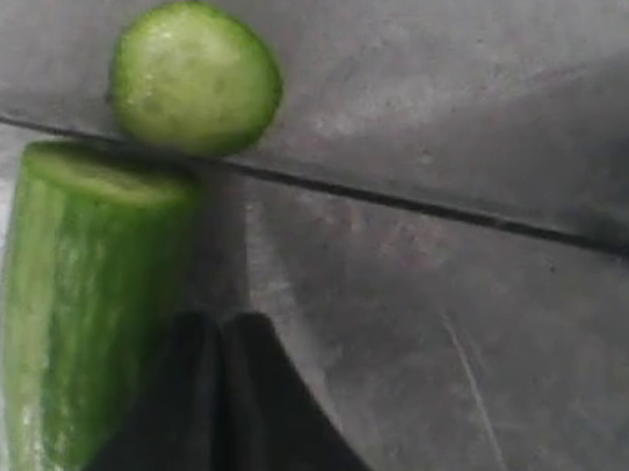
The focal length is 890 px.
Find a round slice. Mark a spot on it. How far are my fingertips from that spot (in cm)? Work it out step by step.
Where the fingertips would meet: at (221, 381), depth: about 12.0 cm
Round slice: at (198, 87), depth: about 12.0 cm
Forward = object depth - fingertip depth = 12.0 - 12.0 = 0.0 cm
Right of the fingertips: about -0.3 cm
Down from the fingertips: about -3.9 cm
Total distance = sqrt(forward^2 + right^2 + down^2) = sqrt(0.0^2 + (-0.3)^2 + (-3.9)^2) = 3.9 cm
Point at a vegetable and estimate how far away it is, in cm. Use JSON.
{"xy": [100, 218], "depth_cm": 10.7}
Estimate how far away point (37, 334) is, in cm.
10.9
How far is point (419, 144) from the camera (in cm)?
13.6
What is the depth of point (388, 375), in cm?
13.6
